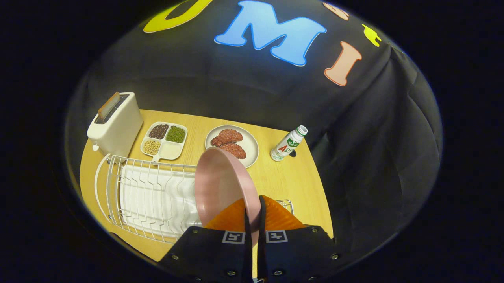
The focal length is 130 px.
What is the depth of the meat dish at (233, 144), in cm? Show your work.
Actual span ≈ 9.0 cm
Edge pixels: (225, 144), (246, 156)
Span in pixels = √((246 − 225)² + (156 − 144)²) = 24 px
Distance = focal length × actual span / span in pixels = 130 × 9.0 / 24 = 48.8 cm
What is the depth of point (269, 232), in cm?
6.7
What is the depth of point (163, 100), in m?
0.42
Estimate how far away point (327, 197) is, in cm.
75.3
